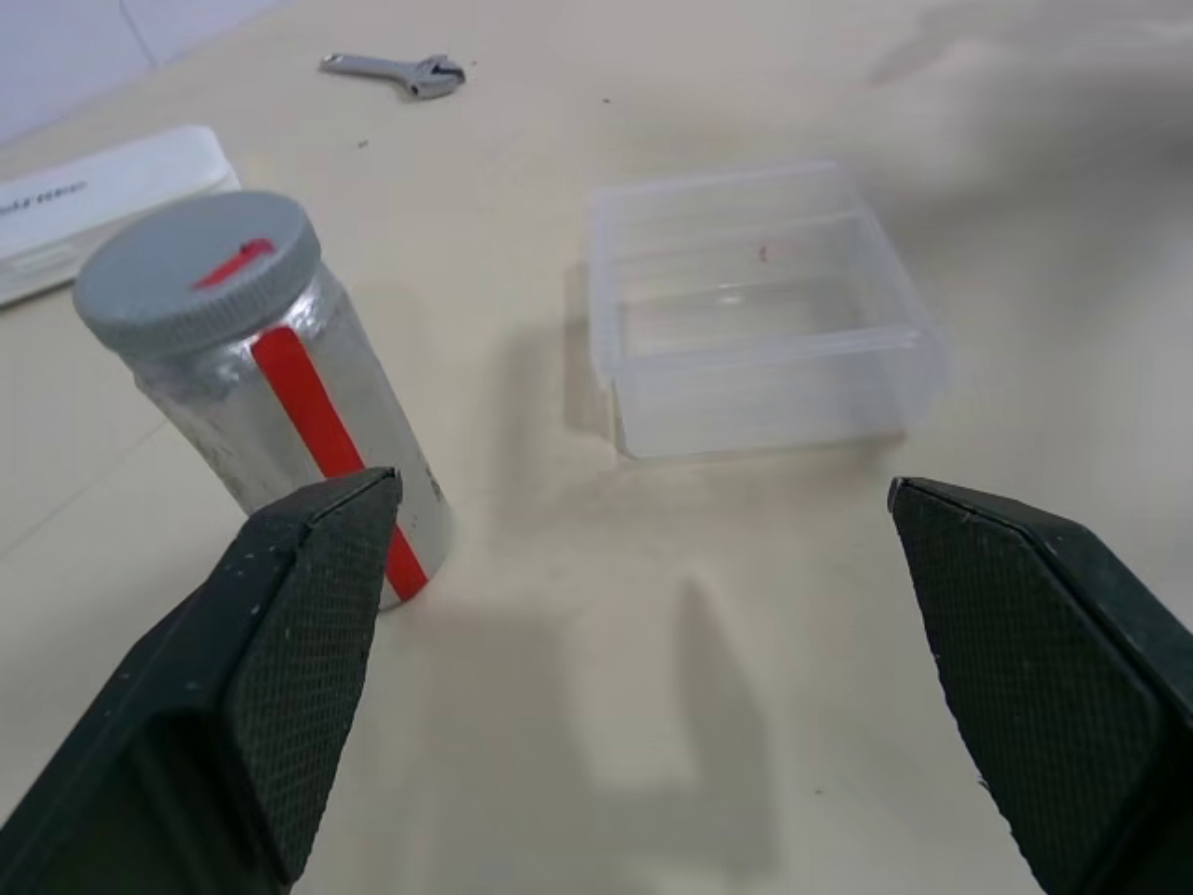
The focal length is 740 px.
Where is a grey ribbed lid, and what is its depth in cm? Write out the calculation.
Pixel: (209, 269)
Endpoints: (81, 316), (314, 231)
Size in pixels = √((314 − 81)² + (316 − 231)²) = 248 px
True size ≈ 4.9 cm
Depth = focal length × true size ÷ size in pixels = 740 × 4.9 ÷ 248 = 14.6 cm
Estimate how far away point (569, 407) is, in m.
0.26
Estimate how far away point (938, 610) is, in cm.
9.0
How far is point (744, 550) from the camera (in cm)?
21.3
